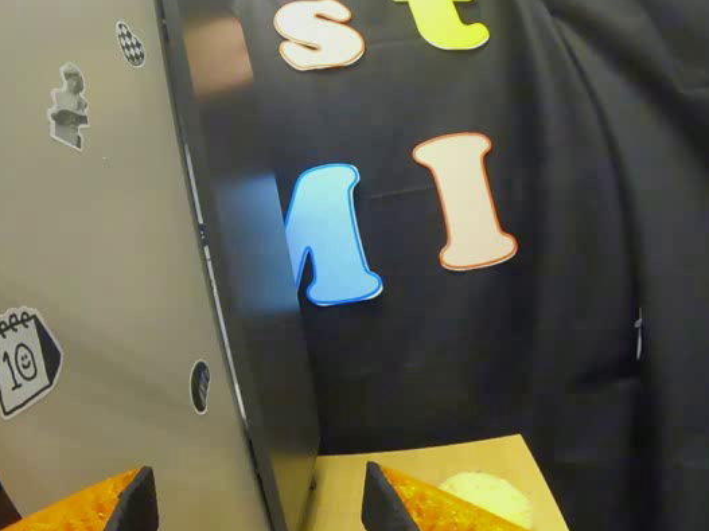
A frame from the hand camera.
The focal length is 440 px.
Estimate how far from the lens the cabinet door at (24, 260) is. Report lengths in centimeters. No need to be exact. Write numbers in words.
thirteen centimetres
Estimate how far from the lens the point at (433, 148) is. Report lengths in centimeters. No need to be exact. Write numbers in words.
eighty-three centimetres
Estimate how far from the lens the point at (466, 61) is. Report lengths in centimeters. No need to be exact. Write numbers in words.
eighty-three centimetres
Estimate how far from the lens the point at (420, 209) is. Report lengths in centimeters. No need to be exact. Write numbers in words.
eighty-three centimetres
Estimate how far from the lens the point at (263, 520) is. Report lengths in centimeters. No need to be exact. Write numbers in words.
thirty-seven centimetres
